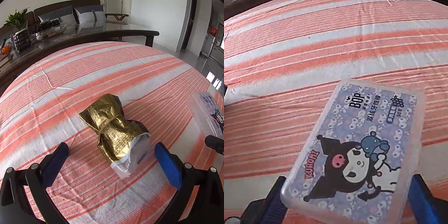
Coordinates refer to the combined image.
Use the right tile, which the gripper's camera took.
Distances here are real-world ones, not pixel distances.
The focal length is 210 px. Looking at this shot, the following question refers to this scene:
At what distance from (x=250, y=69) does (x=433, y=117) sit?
0.664 ft

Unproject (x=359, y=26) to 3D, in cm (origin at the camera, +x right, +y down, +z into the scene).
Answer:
(3.0, -11.4, 26.3)

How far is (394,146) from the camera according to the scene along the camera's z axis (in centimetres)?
10.1

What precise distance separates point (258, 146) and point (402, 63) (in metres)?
0.15

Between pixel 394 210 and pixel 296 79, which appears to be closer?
pixel 394 210

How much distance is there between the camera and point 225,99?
0.20 metres

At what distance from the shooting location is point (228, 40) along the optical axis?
31.7 centimetres

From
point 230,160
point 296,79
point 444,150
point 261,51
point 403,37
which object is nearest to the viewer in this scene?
point 444,150

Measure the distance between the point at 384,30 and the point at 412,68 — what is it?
8.4 cm

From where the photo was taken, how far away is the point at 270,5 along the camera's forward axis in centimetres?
40.3

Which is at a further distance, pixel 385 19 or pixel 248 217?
pixel 385 19

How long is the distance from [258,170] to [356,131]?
0.08 m

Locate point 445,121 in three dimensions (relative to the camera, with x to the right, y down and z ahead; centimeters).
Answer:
(8.2, 0.6, 14.4)

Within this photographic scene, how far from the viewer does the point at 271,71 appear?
0.22 meters

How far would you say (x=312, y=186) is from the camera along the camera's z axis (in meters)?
0.10

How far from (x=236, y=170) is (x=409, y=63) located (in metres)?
0.18

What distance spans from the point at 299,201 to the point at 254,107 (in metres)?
0.12

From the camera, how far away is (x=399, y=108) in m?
0.11

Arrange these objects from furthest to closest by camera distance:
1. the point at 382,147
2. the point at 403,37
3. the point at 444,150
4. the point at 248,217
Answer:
the point at 403,37, the point at 444,150, the point at 382,147, the point at 248,217

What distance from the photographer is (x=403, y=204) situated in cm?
8.6

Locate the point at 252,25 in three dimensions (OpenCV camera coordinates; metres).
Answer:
(-0.151, -0.157, 0.338)

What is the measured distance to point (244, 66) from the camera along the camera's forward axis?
24.3 cm

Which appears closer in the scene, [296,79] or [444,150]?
[444,150]
